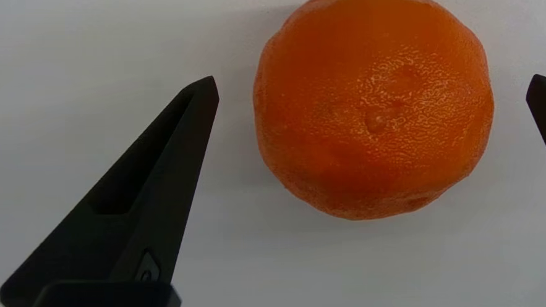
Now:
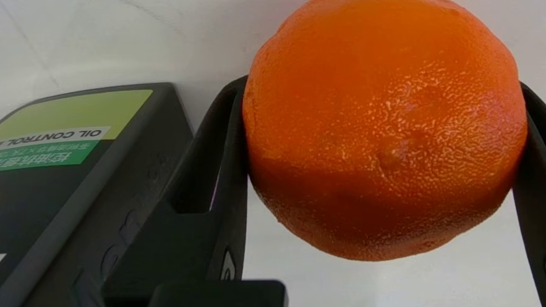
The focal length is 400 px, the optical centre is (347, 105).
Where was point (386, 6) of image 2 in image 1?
moved
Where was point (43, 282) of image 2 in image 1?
on the gripper
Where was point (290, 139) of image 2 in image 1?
moved
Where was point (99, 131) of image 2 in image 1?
out of view
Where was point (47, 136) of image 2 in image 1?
out of view
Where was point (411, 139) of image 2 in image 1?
moved
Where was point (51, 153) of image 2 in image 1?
out of view
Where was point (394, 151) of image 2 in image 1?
moved
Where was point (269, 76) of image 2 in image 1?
moved
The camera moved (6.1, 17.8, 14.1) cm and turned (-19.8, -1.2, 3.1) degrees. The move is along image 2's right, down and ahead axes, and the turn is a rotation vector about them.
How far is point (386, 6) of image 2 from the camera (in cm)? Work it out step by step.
Match in image 1: it moved, so can't triangulate
Depth ≈ 9.0 cm
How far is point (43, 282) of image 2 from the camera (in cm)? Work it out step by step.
Match in image 1: it moves with the camera, so can't triangulate
Depth ≈ 8.4 cm
